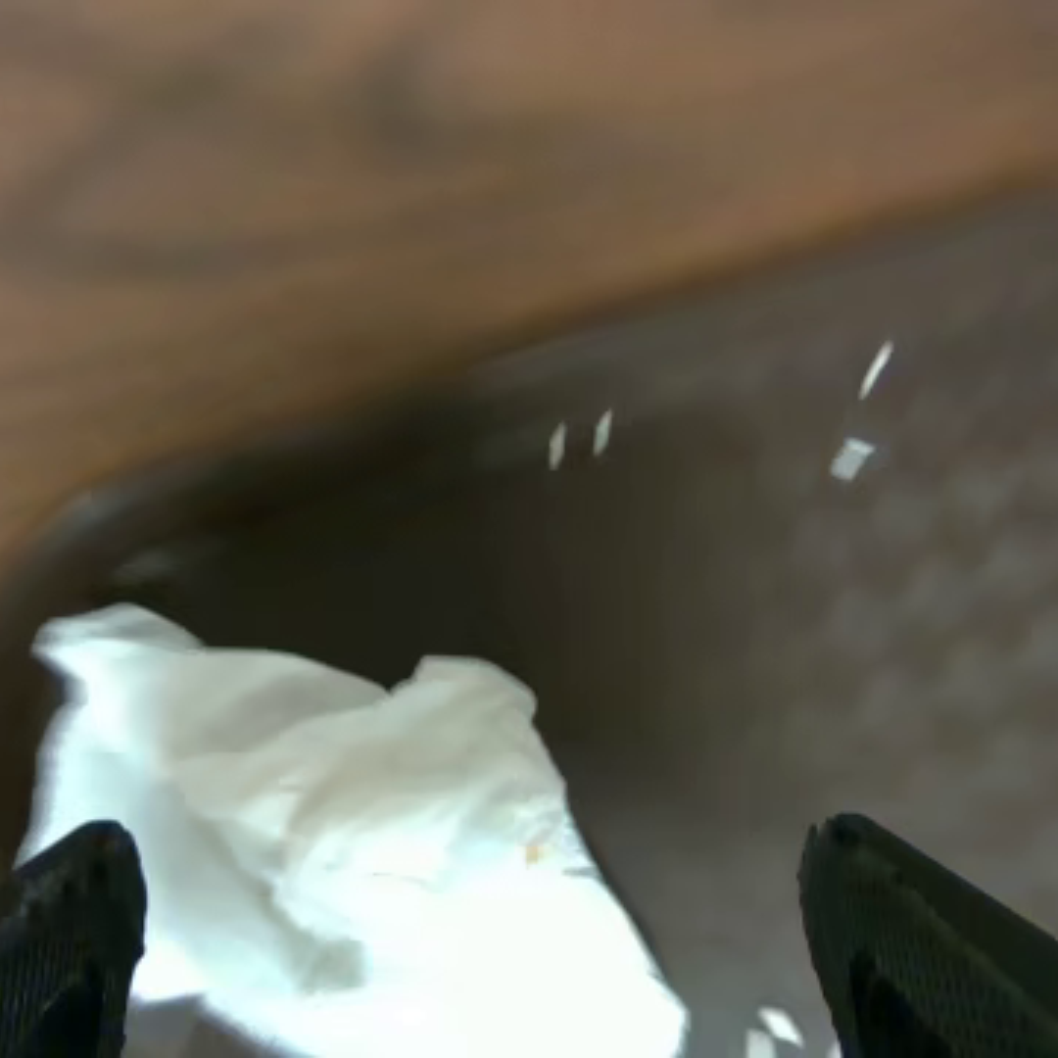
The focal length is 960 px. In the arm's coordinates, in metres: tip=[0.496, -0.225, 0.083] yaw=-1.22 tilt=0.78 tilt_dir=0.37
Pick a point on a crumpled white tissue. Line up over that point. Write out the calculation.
Crumpled white tissue: pixel (321, 839)
Spot straight below the gripper: (474, 861)
Gap right in the picture ≈ -0.023 m
Gap up in the picture ≈ 0.003 m
Picture right, in the arm's axes = (cos(yaw), sin(yaw)) = (cos(-1.22), sin(-1.22)) = (0.344, -0.939)
Picture up, in the arm's axes = (-sin(yaw), cos(yaw)) = (0.939, 0.344)
Move = gap right × picture right + gap up × picture up = -0.023 × (0.344, -0.939) + 0.003 × (0.939, 0.344) = (-0.005, 0.023) m
Target = tip + move = (0.496, -0.225) + (-0.005, 0.023) = (0.491, -0.202) m
Distance to move = √((-0.005)² + 0.023²) = 0.024 m
Lined up before the move (within 0.02 m)? 0.024 ≥ 0.02, so no
